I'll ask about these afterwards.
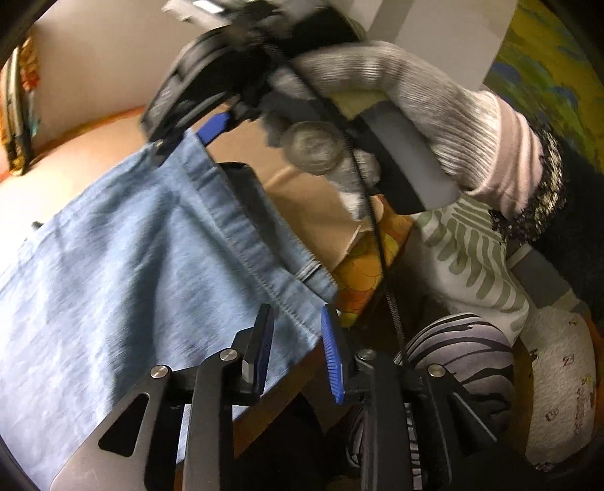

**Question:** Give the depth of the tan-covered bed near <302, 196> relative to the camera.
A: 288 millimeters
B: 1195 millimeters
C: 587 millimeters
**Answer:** A

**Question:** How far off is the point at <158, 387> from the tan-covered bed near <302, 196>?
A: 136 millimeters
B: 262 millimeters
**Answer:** B

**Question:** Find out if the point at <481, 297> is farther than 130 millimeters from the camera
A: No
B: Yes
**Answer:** B

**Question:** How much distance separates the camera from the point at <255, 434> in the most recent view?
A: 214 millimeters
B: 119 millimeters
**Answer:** B

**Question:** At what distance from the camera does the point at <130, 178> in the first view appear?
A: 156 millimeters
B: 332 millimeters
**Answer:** A

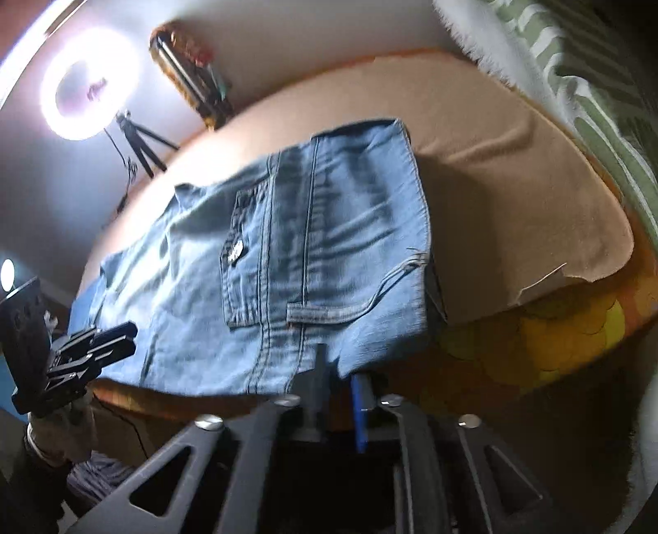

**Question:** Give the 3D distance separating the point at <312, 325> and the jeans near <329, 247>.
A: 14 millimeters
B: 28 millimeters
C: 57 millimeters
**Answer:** C

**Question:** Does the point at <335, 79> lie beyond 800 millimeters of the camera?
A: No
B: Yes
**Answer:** A

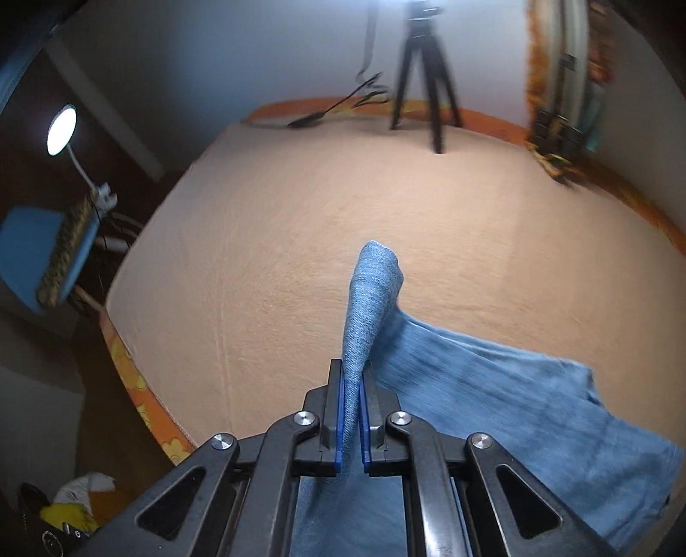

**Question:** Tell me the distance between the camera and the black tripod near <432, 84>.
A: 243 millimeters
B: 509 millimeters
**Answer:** A

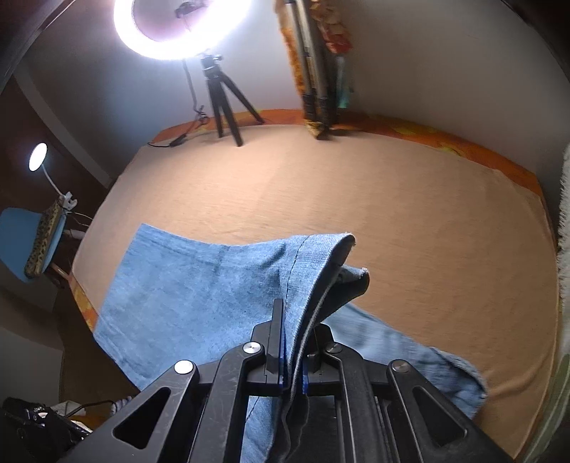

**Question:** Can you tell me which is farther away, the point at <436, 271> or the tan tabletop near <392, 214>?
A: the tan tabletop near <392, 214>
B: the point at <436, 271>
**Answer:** A

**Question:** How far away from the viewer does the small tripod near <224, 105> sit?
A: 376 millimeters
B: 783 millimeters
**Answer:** A

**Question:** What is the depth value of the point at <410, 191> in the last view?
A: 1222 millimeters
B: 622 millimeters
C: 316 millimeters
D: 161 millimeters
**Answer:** C

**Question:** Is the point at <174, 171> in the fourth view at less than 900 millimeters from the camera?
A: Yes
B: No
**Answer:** A

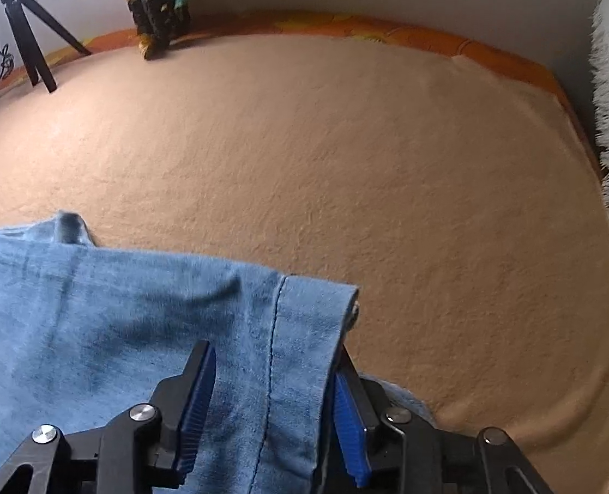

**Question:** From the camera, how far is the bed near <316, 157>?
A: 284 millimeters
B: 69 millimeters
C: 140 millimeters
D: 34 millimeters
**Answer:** A

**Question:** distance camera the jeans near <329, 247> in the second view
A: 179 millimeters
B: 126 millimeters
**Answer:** A

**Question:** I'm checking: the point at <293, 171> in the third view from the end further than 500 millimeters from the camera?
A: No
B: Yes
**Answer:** A

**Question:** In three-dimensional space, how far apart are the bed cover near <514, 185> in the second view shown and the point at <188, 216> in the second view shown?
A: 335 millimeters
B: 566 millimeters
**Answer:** A

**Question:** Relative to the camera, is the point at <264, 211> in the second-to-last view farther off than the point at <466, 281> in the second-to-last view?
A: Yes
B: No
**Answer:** A

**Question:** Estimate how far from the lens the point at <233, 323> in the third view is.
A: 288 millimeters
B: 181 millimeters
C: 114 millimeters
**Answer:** A

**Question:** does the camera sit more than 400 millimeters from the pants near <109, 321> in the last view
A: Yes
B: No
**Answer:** B

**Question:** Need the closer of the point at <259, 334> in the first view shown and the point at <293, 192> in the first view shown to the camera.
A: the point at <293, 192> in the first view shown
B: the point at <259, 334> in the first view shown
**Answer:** B

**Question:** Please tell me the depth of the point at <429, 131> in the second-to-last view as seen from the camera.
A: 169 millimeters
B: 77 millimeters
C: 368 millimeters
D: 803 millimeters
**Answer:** C

